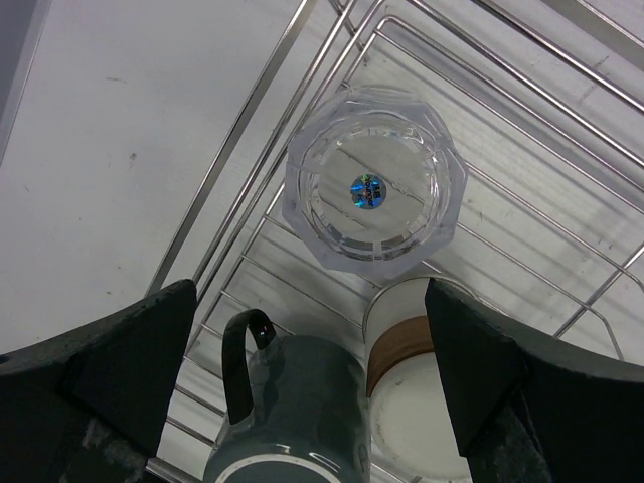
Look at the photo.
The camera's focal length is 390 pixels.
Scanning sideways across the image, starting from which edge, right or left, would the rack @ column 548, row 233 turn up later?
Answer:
Left
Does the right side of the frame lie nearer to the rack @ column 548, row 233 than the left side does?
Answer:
Yes
